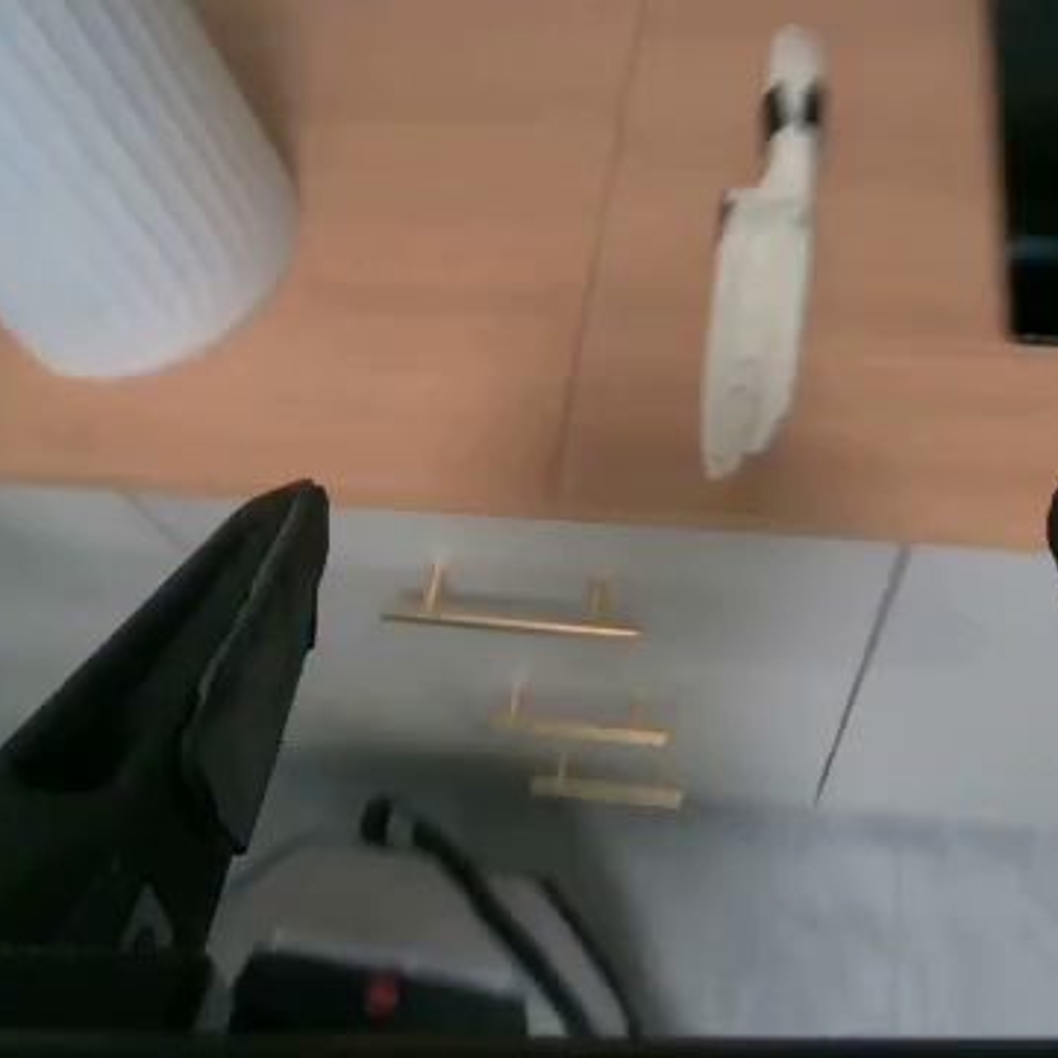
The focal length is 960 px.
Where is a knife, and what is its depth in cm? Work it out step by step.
Pixel: (759, 265)
Edge pixels: (715, 249), (808, 260)
Size in pixels = √((808 − 715)² + (260 − 249)²) = 94 px
Actual size ≈ 4.3 cm
Distance from the camera = focal length × actual size / size in pixels = 960 × 4.3 / 94 = 43.9 cm
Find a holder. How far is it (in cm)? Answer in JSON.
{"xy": [24, 163], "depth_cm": 34.5}
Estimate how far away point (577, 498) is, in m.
0.408
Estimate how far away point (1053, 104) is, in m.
0.470
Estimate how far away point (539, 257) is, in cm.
46.7
